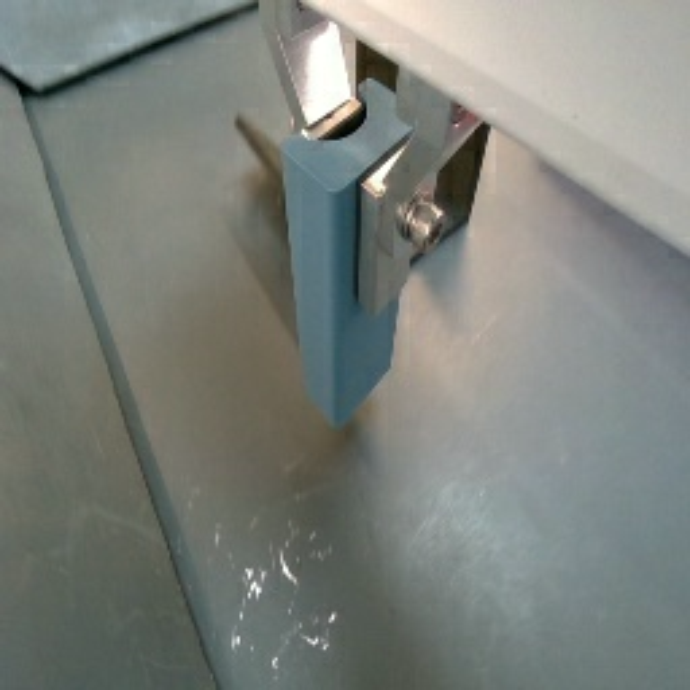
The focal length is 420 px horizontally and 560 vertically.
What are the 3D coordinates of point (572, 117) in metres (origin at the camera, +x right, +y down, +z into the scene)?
(0.036, -0.026, 0.064)

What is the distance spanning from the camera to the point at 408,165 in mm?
109

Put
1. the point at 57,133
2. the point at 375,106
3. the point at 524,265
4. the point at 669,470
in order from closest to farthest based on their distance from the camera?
the point at 375,106 → the point at 669,470 → the point at 524,265 → the point at 57,133

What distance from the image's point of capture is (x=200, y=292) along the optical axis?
25.9 centimetres

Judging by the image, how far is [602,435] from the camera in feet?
0.694

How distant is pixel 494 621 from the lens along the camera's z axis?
176mm

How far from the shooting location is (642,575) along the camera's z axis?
18.3cm

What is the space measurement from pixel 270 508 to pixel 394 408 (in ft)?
0.241

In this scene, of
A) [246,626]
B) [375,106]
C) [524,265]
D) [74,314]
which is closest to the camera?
[375,106]

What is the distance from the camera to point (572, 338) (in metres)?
0.237

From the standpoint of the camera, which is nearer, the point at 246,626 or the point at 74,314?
the point at 246,626

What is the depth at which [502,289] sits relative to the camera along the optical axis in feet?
0.831

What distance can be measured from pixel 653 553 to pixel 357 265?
0.169 metres

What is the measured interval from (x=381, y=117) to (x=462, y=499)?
0.136 meters

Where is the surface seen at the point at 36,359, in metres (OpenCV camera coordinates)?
(-0.144, 0.005, 0.199)

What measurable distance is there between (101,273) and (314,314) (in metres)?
0.183

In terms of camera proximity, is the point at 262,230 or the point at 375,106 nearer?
the point at 375,106

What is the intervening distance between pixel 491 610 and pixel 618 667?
0.050 metres

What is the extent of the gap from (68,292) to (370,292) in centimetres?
19.3

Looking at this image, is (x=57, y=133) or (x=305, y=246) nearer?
(x=305, y=246)

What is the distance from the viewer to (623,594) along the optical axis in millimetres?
180

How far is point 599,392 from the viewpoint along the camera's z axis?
0.728 feet

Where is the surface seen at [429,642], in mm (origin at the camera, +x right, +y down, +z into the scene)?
(39, 93, 174)
